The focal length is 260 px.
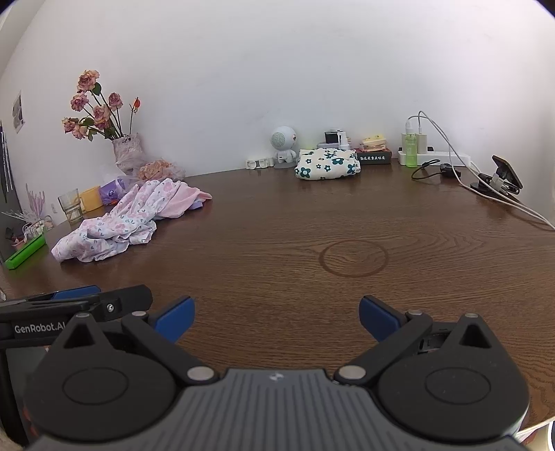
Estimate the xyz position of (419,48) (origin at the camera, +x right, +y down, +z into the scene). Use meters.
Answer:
(0.433, -0.570, 0.544)

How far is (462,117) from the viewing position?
598 mm

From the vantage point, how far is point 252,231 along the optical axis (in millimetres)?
385

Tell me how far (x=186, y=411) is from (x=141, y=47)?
124.1 cm

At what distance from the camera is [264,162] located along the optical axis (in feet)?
2.738

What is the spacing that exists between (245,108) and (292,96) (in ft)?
0.549

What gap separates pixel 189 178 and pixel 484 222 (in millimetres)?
931

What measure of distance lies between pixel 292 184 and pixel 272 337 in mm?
448

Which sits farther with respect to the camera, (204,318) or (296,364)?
(204,318)

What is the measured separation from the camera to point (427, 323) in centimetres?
7.5

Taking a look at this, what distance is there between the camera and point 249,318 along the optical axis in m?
0.217

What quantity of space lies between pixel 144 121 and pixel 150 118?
4.0cm

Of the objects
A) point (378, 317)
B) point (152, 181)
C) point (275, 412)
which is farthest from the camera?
point (152, 181)

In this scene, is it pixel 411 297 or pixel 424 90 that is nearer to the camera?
pixel 411 297

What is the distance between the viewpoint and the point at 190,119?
34.39 inches

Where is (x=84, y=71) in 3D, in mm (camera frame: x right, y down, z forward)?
(-685, -585, 584)

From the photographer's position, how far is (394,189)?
0.460 m

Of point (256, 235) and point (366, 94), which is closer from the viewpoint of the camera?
point (256, 235)

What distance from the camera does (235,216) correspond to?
45.3 cm

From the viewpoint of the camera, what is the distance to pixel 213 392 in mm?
49

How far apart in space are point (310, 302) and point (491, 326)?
0.534ft

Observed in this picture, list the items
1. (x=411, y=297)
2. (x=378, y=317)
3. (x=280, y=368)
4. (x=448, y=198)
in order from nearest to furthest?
(x=378, y=317) → (x=280, y=368) → (x=411, y=297) → (x=448, y=198)

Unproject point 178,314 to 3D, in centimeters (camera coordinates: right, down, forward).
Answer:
(-4.7, 3.7, 11.2)
